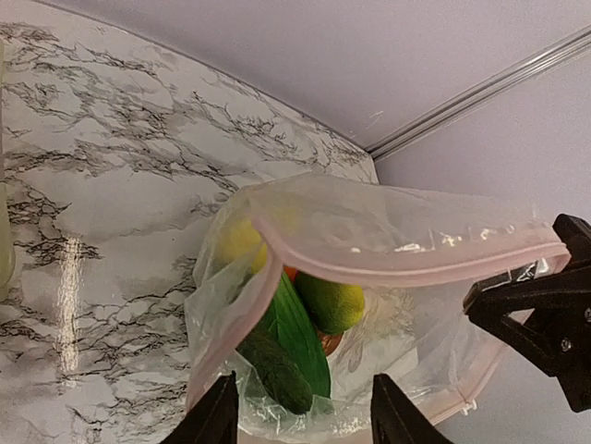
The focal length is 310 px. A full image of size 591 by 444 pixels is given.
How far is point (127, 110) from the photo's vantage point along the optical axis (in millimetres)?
303

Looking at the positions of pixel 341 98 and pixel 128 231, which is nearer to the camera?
pixel 128 231

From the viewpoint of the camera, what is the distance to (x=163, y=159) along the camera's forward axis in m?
0.321

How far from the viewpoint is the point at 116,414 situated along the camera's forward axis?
194 millimetres

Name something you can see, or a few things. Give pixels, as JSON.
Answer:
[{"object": "zip-top bag", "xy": [369, 250]}]

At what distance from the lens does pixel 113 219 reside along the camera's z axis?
0.257m

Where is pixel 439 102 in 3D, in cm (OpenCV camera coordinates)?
(31.0, -28.3, 61.7)

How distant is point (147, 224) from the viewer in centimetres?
28.2

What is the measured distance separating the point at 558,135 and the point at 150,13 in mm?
749

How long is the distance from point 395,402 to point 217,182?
13.22 inches

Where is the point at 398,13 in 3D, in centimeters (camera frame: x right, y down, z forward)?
(15.7, -34.6, 40.5)

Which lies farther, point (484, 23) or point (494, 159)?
point (494, 159)

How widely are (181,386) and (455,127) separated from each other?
703 millimetres

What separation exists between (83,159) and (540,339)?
0.383m

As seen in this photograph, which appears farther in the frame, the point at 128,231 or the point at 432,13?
the point at 432,13

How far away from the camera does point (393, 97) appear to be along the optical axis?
59.5 centimetres

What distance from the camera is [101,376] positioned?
0.651ft

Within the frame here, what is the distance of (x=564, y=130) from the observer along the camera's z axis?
1.462 feet
